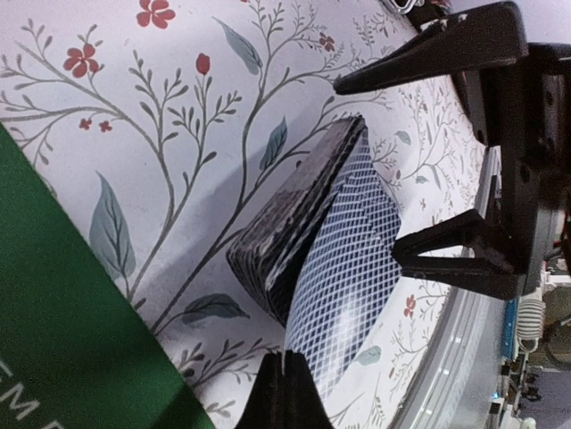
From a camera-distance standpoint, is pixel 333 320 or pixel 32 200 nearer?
pixel 32 200

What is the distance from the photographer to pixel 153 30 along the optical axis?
0.304 feet

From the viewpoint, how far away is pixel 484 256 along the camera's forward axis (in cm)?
13.7

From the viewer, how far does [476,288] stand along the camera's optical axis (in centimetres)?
12.9

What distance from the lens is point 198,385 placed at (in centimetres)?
9.3

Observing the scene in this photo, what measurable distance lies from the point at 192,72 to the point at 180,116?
19 mm

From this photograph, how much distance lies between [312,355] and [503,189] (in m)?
0.129

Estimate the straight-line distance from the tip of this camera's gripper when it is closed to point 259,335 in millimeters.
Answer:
22

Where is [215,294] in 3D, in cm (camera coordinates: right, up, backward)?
(-2.4, -2.9, -10.2)

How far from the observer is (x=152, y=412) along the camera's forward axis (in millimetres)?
79

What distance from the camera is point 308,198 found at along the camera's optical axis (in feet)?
0.349

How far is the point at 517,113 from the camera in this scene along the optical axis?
101 mm

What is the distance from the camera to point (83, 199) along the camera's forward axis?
0.076 metres

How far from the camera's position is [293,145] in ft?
0.441

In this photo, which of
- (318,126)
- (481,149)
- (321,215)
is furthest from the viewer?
(481,149)

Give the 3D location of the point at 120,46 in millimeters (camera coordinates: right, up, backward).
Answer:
(-56, 56, -84)

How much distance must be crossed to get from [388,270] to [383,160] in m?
0.077

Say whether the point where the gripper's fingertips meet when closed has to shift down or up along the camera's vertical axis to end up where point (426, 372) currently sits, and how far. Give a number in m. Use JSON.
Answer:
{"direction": "down", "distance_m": 0.091}

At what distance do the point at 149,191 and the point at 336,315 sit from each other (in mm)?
84

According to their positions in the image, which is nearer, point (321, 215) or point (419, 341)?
point (321, 215)

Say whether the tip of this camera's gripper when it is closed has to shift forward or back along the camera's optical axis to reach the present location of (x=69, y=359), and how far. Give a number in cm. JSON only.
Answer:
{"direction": "back", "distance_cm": 2.9}

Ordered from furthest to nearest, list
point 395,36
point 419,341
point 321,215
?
point 395,36 → point 419,341 → point 321,215

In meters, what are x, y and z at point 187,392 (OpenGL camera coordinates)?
(-0.033, -0.062, -0.088)

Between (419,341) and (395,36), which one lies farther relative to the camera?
(395,36)

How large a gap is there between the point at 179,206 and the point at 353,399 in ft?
0.471

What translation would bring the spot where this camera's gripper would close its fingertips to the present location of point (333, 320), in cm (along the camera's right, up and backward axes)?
(1.9, 0.9, -2.0)

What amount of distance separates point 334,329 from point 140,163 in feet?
0.306
